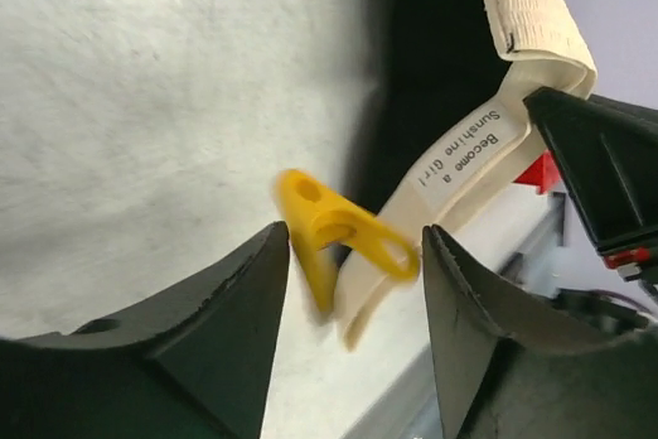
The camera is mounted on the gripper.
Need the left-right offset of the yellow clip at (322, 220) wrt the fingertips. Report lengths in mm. 12 left
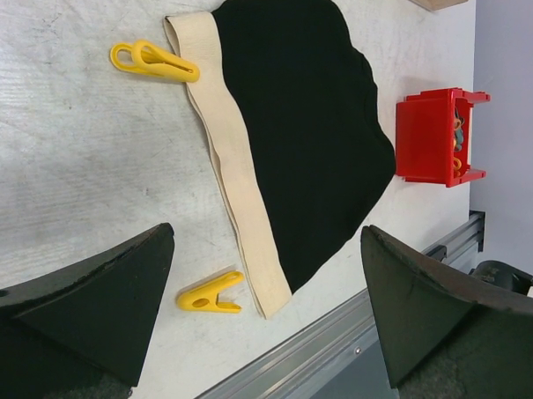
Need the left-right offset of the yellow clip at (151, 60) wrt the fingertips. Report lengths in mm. 80 left
